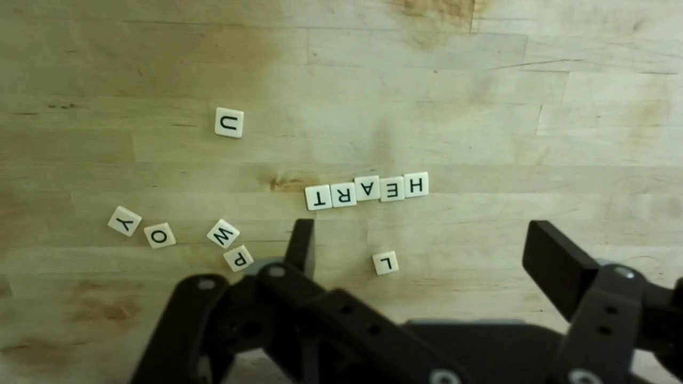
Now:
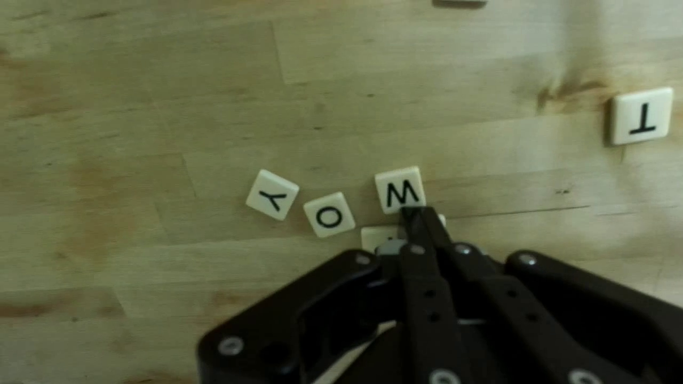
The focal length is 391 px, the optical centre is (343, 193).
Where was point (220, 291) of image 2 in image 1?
[85, 280]
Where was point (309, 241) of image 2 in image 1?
[146, 250]
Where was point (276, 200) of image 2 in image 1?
[127, 224]
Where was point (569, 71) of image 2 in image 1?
[284, 172]
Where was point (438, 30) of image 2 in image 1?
[217, 146]
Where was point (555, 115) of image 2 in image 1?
[280, 192]
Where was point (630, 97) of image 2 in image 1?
[311, 188]
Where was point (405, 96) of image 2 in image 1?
[202, 175]
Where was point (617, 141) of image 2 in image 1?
[309, 208]
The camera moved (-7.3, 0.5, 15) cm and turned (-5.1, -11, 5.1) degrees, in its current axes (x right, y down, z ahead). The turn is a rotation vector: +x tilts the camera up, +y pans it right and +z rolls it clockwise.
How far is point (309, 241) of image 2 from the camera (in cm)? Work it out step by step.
Match in image 1: (146, 250)
Lens distortion: small
Corrected for the turn = (146, 250) rotated by (5.1, 11, -5.1) degrees = (238, 225)
Shift in x = 238 - 309 = -71 px
Pixels from centre = 238 - 343 = -105 px
Depth = (focal length * move right - pixels from centre * move ahead) / shift = (391 * (-7.3) - (-105) * 15) / (-71) = (-2854.3 - (-1575)) / (-71) = -1279.3 / (-71) = 18.0 cm
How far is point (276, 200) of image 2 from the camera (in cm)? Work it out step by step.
Match in image 1: (127, 224)
Lens distortion: small
Corrected for the turn = (127, 224) rotated by (5.1, 11, -5.1) degrees = (219, 202)
Shift in x = 219 - 276 = -57 px
Pixels from centre = 219 - 343 = -124 px
Depth = (focal length * move right - pixels from centre * move ahead) / shift = (391 * (-7.3) - (-124) * 15) / (-57) = (-2854.3 - (-1860)) / (-57) = -994.3 / (-57) = 17.4 cm
